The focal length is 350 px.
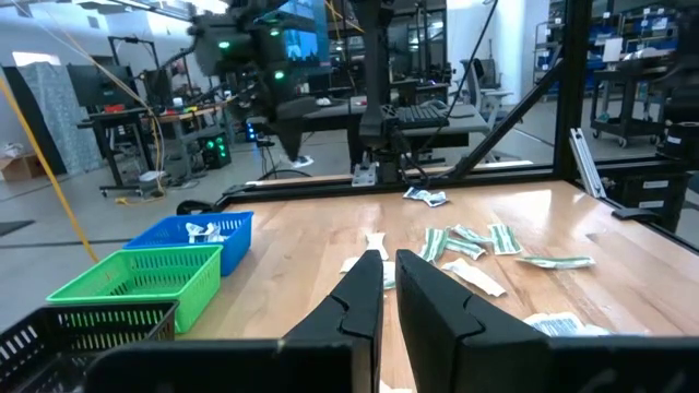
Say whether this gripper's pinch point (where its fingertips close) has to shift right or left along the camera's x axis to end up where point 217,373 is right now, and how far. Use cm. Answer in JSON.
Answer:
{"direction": "left", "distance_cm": 2.4}

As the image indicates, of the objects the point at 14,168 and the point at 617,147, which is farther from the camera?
the point at 14,168

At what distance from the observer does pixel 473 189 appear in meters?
0.73

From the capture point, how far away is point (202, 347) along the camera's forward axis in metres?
0.04

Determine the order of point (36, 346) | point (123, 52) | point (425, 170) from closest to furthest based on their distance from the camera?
point (36, 346) → point (425, 170) → point (123, 52)

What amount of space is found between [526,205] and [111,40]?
4.59 meters

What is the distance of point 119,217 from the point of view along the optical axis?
9.358 feet

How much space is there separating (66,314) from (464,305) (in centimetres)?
43.5

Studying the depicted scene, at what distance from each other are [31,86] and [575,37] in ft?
15.40

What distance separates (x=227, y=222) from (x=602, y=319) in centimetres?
49.6

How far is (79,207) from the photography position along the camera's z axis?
10.381 ft

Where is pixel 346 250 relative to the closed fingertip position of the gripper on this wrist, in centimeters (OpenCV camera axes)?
(-1.9, 5.6, 41.9)

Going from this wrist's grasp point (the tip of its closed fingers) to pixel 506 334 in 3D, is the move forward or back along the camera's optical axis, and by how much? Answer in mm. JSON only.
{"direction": "back", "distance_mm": 53}

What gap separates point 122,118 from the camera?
11.410 ft

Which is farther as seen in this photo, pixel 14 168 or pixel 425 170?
pixel 14 168

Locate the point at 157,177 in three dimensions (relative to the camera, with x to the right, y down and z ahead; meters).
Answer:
(-1.890, -0.222, 3.412)

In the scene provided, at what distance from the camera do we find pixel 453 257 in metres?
0.48

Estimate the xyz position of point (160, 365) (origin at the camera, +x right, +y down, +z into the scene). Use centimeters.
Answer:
(-1.9, 1.6, 3.5)

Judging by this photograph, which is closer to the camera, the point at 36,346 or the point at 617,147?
the point at 36,346

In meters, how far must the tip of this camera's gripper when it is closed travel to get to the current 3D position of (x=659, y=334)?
0.34

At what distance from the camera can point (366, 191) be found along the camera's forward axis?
30.14 inches

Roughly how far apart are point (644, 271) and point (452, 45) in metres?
3.42

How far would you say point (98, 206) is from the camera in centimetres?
314.8

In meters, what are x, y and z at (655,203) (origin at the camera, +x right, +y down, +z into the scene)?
(0.576, 0.006, 0.664)

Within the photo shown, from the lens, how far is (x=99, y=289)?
42.3 cm

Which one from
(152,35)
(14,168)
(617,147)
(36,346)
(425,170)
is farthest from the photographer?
(14,168)

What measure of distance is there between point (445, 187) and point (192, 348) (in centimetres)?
75.3
